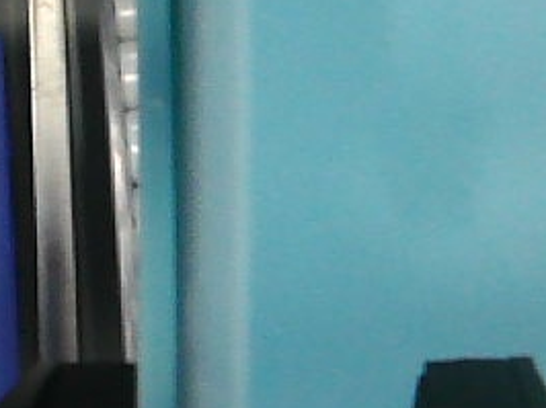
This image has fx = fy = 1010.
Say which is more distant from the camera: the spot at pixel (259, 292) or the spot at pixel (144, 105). the spot at pixel (259, 292)
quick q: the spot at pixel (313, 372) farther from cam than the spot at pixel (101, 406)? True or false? true
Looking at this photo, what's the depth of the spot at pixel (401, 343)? 192 millimeters
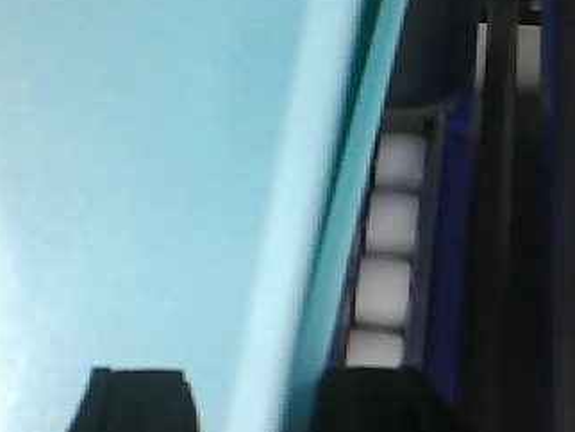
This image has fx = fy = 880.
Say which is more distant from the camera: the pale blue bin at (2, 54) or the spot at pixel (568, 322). the spot at pixel (568, 322)
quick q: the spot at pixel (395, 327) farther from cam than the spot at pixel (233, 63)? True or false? true
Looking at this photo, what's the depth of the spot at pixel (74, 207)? 187 millimeters
